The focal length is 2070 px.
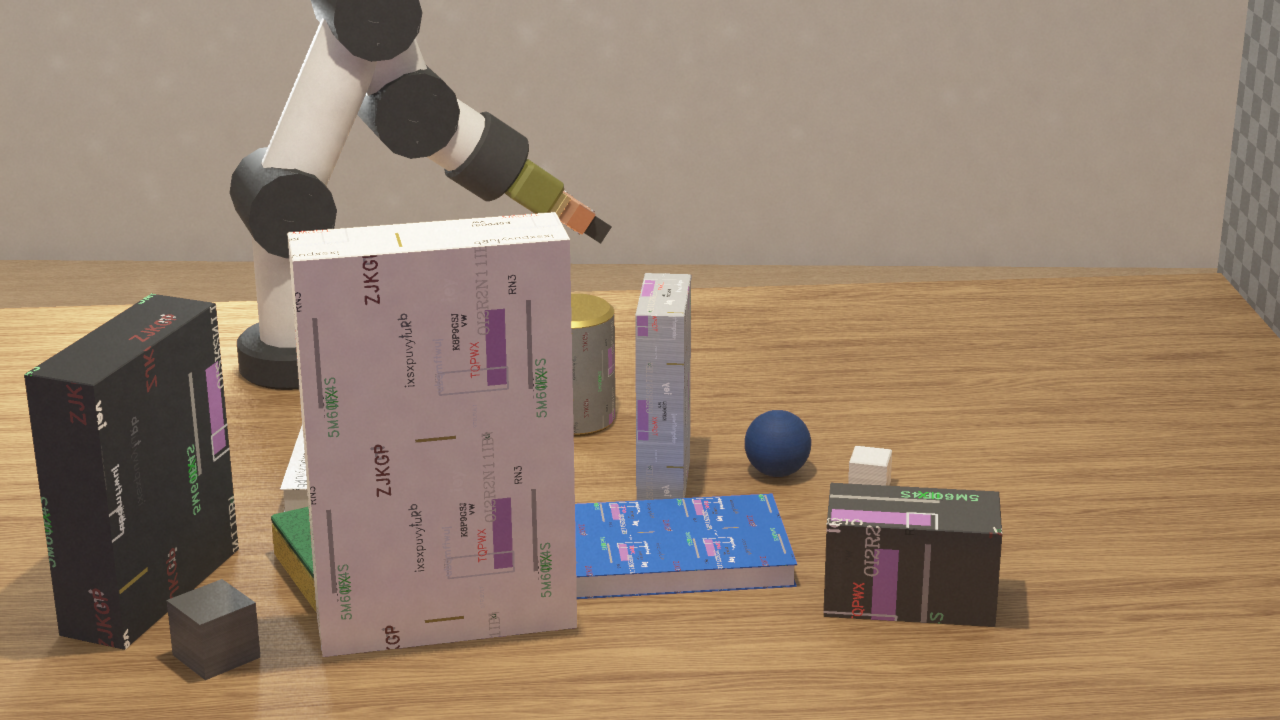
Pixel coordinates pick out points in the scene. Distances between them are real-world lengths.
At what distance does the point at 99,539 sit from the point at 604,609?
37.2cm

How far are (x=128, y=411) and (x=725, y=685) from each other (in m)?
0.465

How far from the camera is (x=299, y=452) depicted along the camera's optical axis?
68.76 inches

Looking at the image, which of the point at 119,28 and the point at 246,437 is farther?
the point at 119,28

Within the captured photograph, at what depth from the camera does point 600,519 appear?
164.7 cm

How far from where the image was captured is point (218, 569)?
1617 mm

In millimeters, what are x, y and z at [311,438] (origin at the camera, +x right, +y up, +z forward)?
(-226, -54, 1427)

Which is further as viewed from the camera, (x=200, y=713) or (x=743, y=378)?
(x=743, y=378)

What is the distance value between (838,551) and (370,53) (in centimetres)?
64.5

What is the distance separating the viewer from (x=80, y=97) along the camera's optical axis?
4.704 m

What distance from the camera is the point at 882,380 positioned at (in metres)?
1.940

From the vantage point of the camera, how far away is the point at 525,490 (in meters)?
1.479

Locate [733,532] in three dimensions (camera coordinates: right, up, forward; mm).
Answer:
(73, -135, 1626)

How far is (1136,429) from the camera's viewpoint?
1.841 meters

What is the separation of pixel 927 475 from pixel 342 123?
0.609 m

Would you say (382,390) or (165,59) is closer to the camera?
(382,390)

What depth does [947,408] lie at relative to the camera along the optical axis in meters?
1.883

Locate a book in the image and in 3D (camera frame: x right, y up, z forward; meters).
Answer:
(681, 546), at (0.032, -0.144, 1.606)
